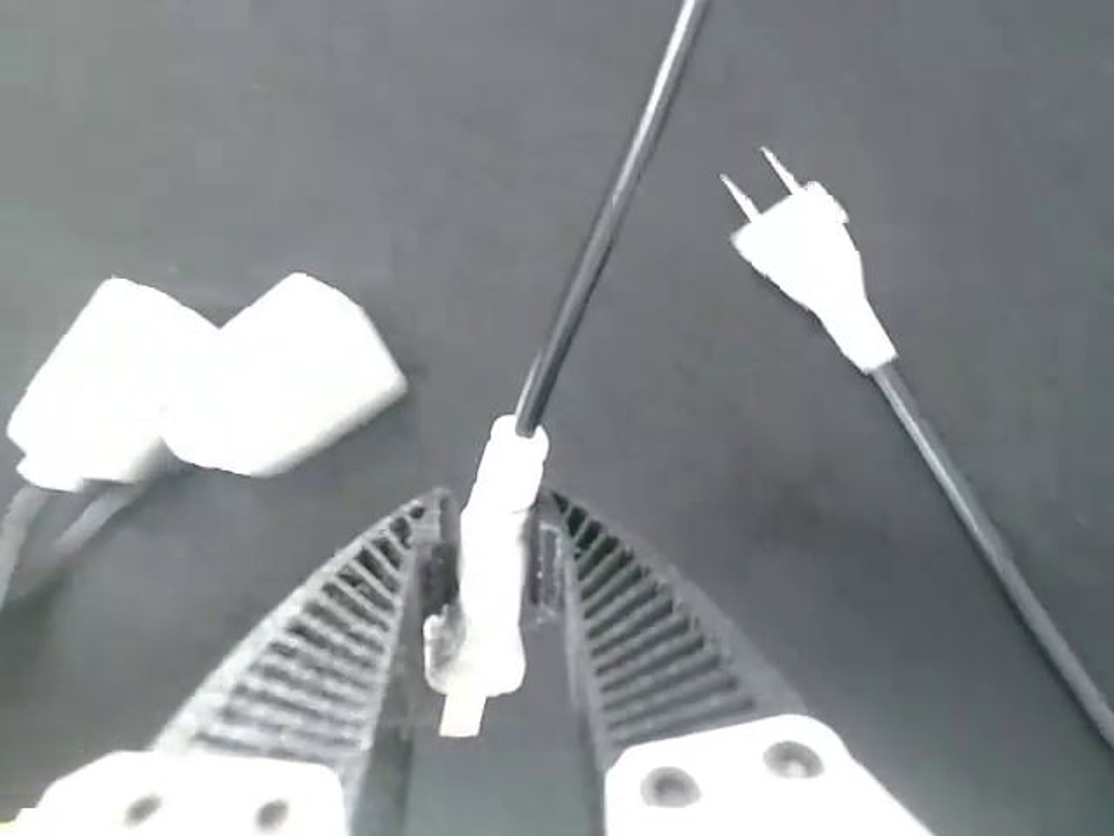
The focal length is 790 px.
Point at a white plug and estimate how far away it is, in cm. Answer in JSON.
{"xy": [794, 242], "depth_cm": 20.7}
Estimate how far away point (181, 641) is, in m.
0.210
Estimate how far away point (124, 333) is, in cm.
20.4
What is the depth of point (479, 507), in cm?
12.5
